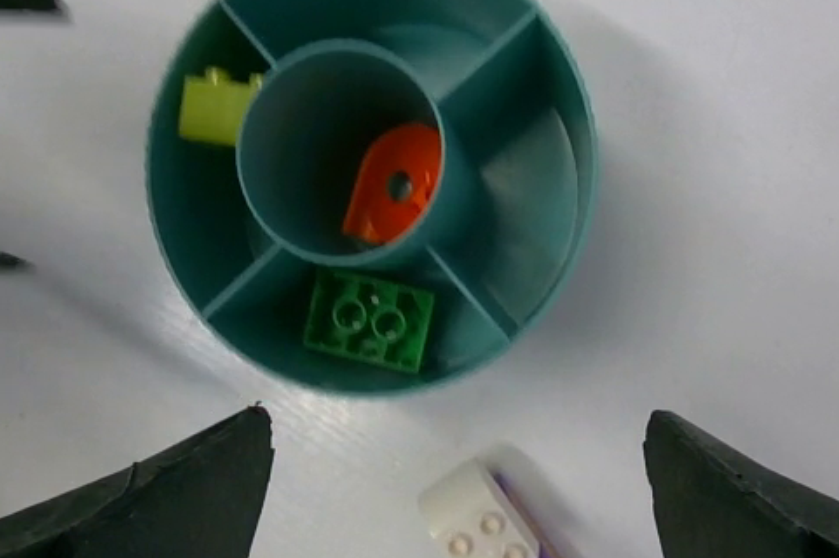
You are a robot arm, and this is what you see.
Need to know how long the green brick near (363, 318) is before moving on. Measure in cm. Digits only.
=> 4.6
gripper aperture needed for the green brick near (363, 318)? Measure in cm. Digits only.
=> 3.2
